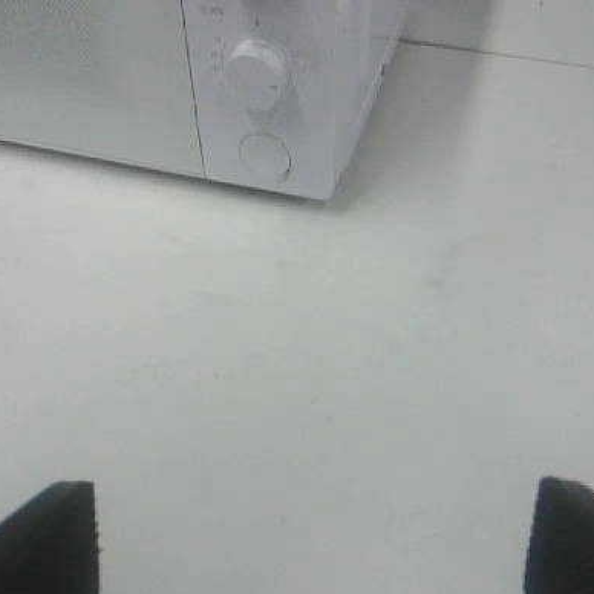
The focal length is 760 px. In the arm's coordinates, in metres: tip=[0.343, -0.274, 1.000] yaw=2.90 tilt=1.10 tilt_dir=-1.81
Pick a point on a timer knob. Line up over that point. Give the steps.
Timer knob: pixel (257, 68)
Going straight down, the gripper lands: below the picture
Error right in the picture: about -0.024 m
Error up in the picture: about 0.349 m
Picture right, in the arm's axes = (cos(yaw), sin(yaw)) = (cos(2.90), sin(2.90)) = (-0.971, 0.239)
Picture up, in the arm's axes = (-sin(yaw), cos(yaw)) = (-0.239, -0.971)
Move = error right * picture right + error up * picture up = -0.024 * (-0.971, 0.239) + 0.349 * (-0.239, -0.971) = (-0.060, -0.345) m
Target = tip + move = (0.343, -0.274) + (-0.060, -0.345) = (0.283, -0.619) m
Length of the move = sqrt((-0.060)^2 + (-0.345)^2) = 0.350 m
Lined up before moving (within 0.02 m)? 0.350 >= 0.02, so no
